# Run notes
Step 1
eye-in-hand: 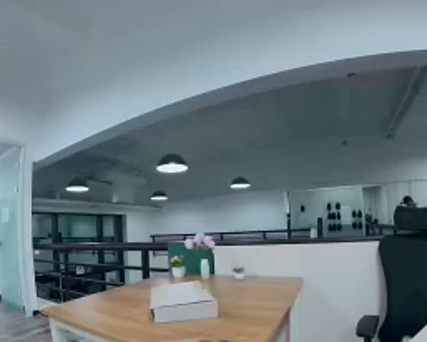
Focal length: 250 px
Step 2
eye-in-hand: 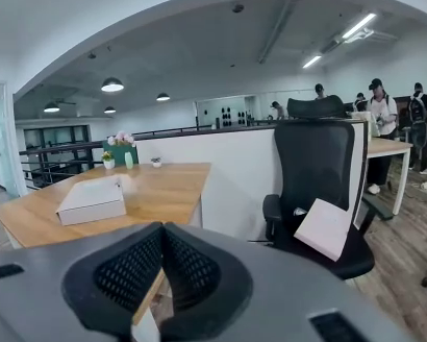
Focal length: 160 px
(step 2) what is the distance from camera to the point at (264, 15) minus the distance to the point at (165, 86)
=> -2.59 m
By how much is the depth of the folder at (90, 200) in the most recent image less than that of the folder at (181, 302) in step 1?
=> 0.37 m
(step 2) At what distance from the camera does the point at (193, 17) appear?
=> 2.43 m
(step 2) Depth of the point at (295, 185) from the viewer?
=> 1.02 m
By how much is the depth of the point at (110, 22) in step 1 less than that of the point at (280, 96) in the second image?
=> 2.68 m
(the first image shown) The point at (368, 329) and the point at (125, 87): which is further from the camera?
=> The point at (125, 87)
